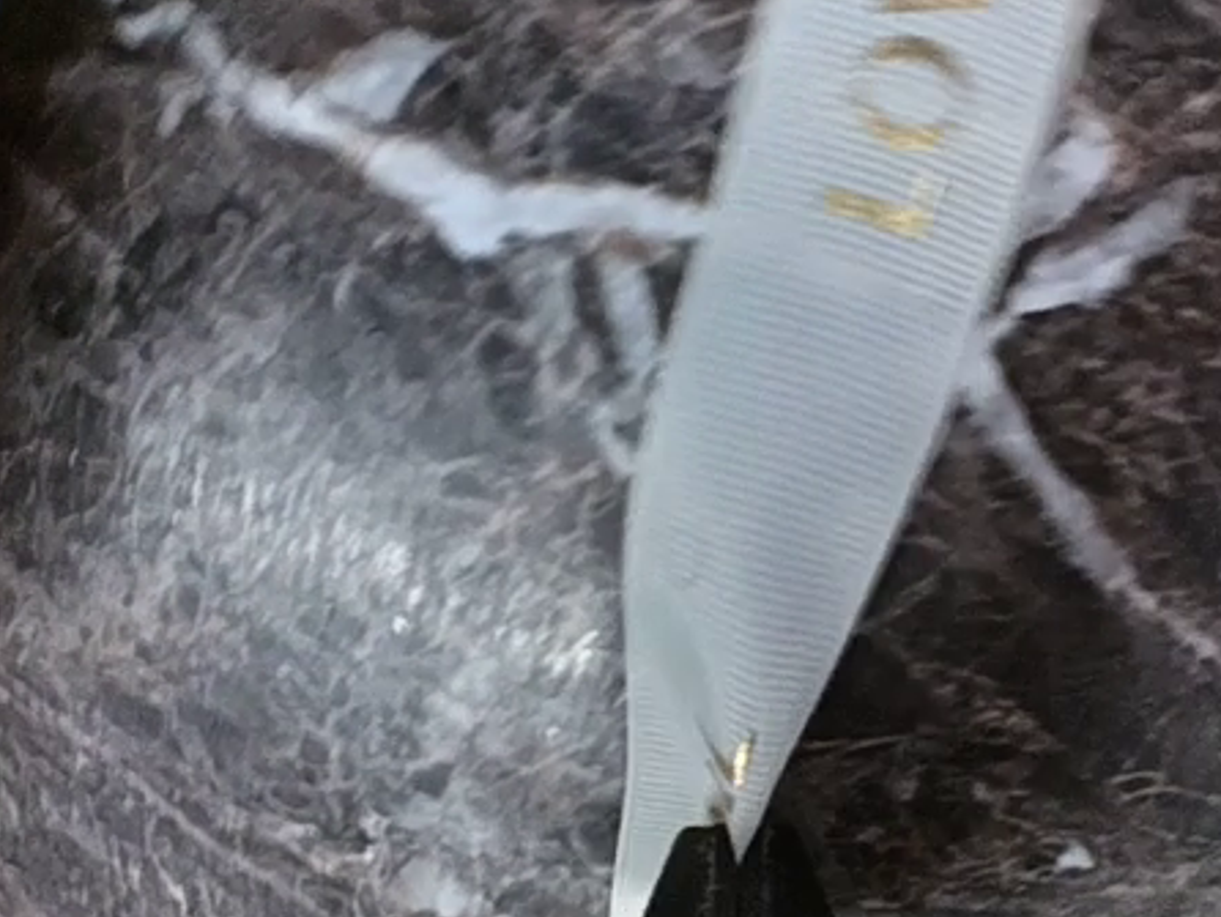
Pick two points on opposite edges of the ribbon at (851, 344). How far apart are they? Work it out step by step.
Physical span ≈ 2.6 cm
Edges: (683, 290), (956, 378)
Span in pixels = √((956 - 683)² + (378 - 290)²) = 287 px
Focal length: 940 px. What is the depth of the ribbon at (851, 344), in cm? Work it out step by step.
Distance from the camera = focal length · physical span / span in pixels = 940 · 2.6 / 287 = 8.5 cm
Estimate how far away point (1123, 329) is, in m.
0.08
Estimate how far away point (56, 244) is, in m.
0.09
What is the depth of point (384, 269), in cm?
8.8
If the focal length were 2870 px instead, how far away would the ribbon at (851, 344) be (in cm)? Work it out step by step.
Distance from the camera = focal length · physical span / span in pixels = 2870 · 2.6 / 287 = 26.0 cm
